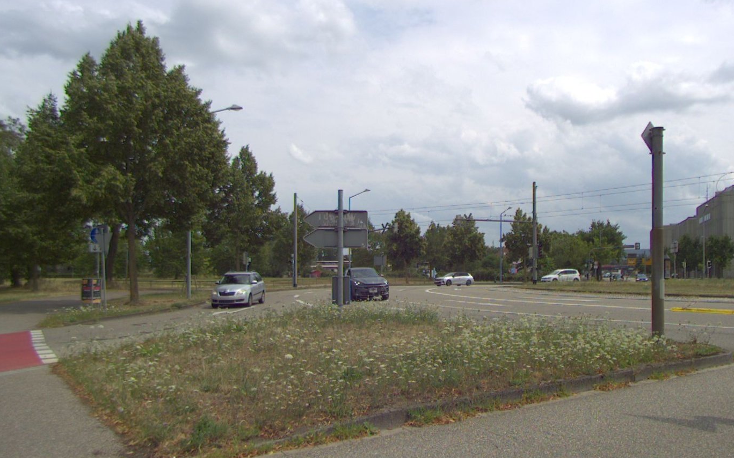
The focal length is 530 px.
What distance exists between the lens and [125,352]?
8570mm

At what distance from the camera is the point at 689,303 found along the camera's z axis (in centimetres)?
1673

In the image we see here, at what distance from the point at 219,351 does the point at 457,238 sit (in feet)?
218

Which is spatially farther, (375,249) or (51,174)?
(375,249)

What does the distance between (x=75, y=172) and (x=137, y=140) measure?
620 cm

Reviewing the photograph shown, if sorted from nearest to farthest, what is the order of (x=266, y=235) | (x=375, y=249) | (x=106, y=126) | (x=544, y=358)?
1. (x=544, y=358)
2. (x=106, y=126)
3. (x=266, y=235)
4. (x=375, y=249)

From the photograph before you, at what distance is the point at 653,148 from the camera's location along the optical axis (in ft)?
30.2

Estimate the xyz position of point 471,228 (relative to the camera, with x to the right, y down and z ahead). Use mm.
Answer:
(14203, -31, 71190)

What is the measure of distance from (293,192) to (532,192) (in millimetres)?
21692

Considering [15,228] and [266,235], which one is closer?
[15,228]

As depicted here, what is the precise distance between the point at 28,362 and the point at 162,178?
61.3 ft

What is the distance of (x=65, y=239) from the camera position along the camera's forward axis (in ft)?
112

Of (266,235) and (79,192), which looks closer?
(79,192)

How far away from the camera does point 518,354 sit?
286 inches

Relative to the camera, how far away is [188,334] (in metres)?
9.20

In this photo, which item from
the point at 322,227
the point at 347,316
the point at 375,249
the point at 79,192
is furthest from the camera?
the point at 375,249

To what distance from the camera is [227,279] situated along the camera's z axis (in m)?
23.4

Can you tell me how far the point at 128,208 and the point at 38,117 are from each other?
188 inches

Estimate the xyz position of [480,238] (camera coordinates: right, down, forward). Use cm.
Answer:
(1617, 140, 7444)

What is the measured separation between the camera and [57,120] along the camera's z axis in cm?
2262

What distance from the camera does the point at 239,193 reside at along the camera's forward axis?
40313 mm

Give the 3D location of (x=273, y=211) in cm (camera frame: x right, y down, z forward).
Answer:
(-770, -136, 4411)

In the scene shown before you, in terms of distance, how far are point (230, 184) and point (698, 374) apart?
38.4 metres
